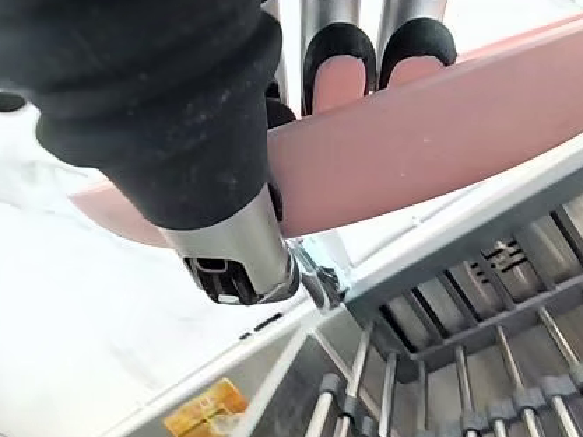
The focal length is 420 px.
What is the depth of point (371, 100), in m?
0.087
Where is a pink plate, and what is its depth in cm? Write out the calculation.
Location: (471, 129)
Edges: (468, 55), (510, 168)
Apparent span = √((510 - 468)² + (168 - 55)²) = 121 px
Real span ≈ 2.5 cm
Depth = focal length · real span / apparent span = 420 · 2.5 / 121 = 8.7 cm
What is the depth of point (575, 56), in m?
0.089
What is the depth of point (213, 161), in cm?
6.9
